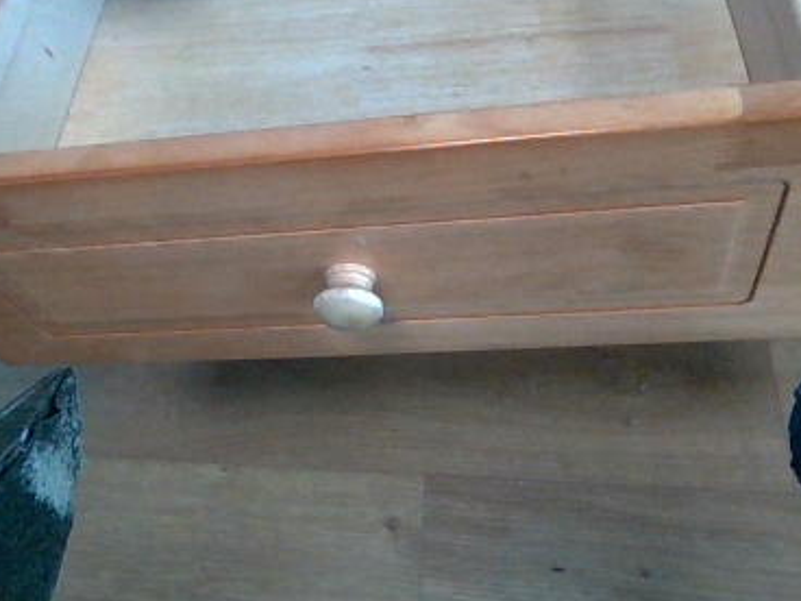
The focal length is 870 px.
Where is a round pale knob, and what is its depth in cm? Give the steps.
Location: (344, 303)
Endpoints: (349, 264), (349, 329)
Size in pixels = 329 - 264 = 65 px
Real size ≈ 2.4 cm
Depth = focal length × real size / size in pixels = 870 × 2.4 / 65 = 32.1 cm
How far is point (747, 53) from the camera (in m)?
0.374
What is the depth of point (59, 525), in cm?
9.2
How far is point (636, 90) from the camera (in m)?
0.391
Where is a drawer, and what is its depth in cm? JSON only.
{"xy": [506, 59], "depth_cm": 41.9}
